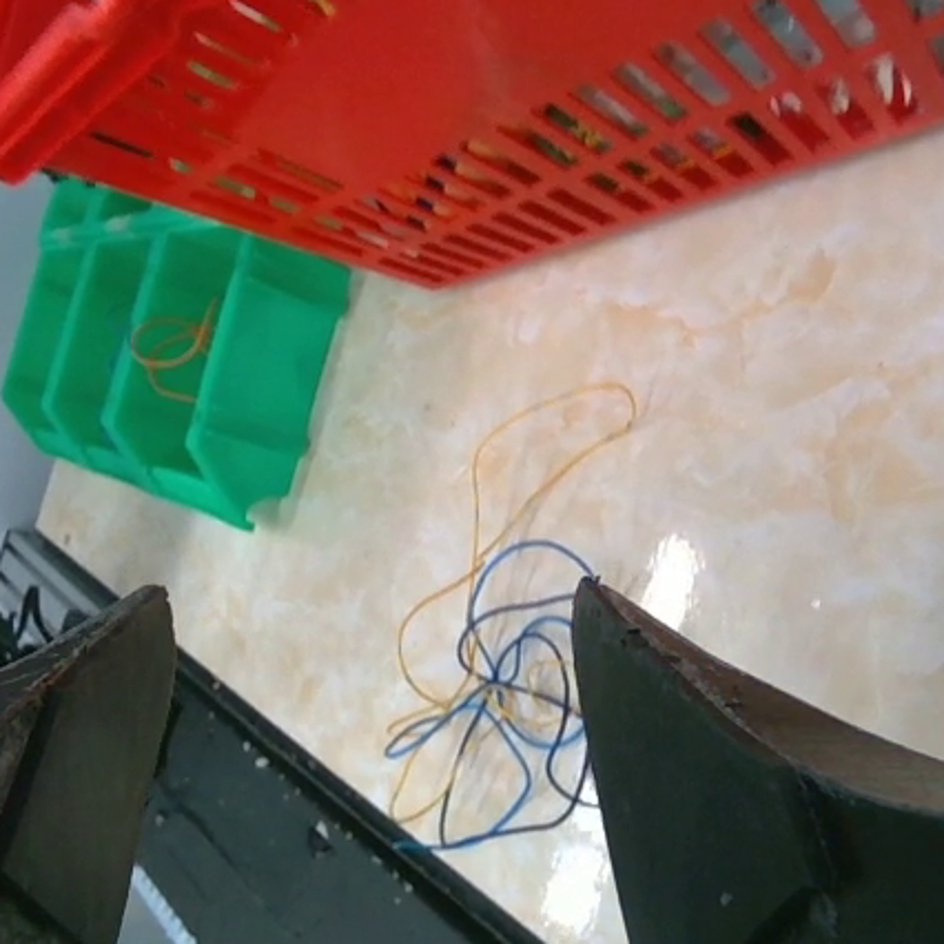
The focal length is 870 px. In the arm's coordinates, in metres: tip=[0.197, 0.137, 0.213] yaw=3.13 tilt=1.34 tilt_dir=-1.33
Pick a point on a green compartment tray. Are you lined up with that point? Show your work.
Green compartment tray: pixel (207, 433)
Going straight down, the gripper lands at: (834, 703)
Gap right in the image ≈ -0.280 m
Gap up in the image ≈ 0.162 m
Image right, in the arm's axes = (cos(yaw), sin(yaw)) = (cos(3.13), sin(3.13)) = (-1.000, 0.012)
Image up, in the arm's axes = (-sin(yaw), cos(yaw)) = (-0.012, -1.000)
Move = gap right * image right + gap up * image up = -0.280 * (-1.000, 0.012) + 0.162 * (-0.012, -1.000) = (0.278, -0.165) m
Target = tip + move = (0.197, 0.137) + (0.278, -0.165) = (0.475, -0.028) m
Distance to move = sqrt(0.278^2 + (-0.165)^2) = 0.323 m
Lined up (within 0.02 m)? 0.323 >= 0.02, so no
